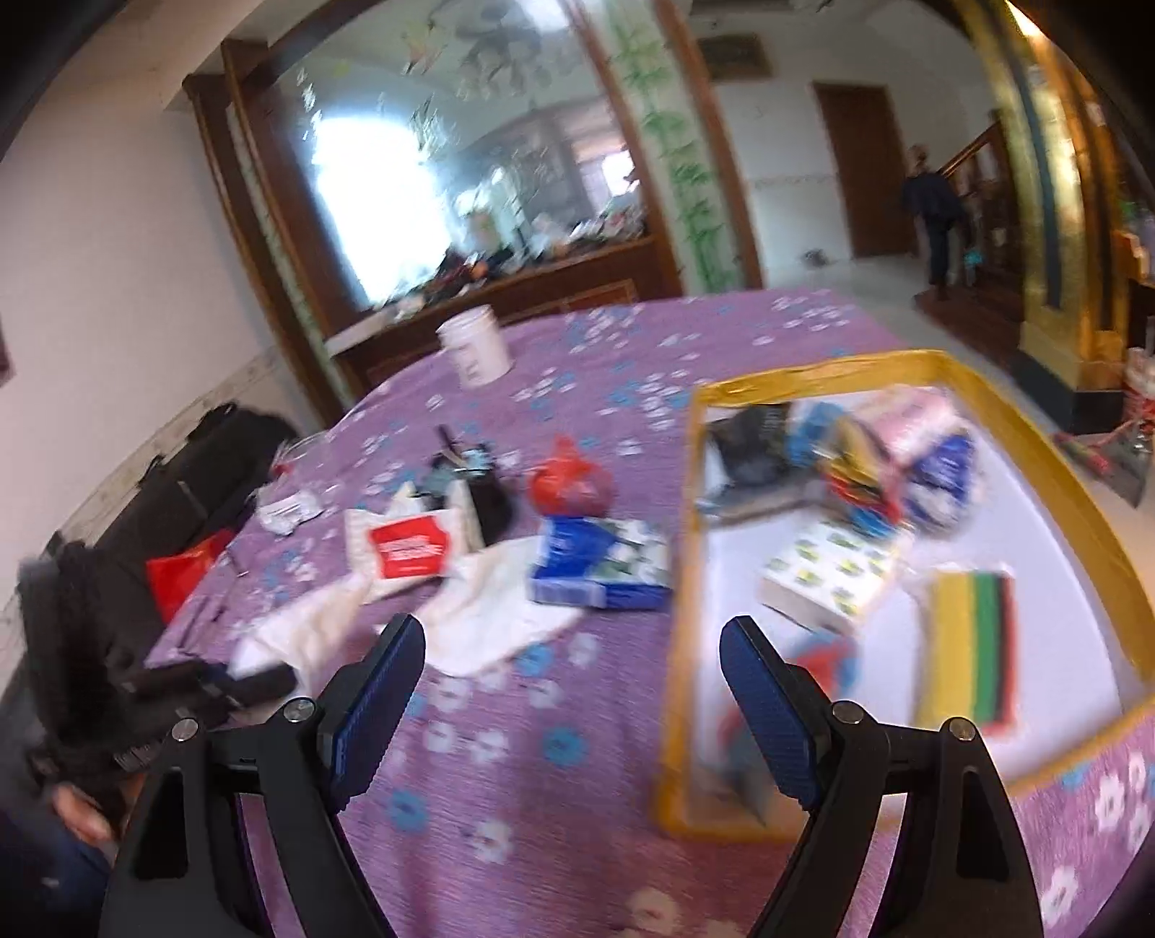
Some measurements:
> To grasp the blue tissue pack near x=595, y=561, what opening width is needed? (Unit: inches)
2.7
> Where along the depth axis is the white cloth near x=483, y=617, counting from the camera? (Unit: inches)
10.1
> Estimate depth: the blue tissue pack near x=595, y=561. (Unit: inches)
9.1
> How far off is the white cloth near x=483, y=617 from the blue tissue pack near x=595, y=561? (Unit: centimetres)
7.9
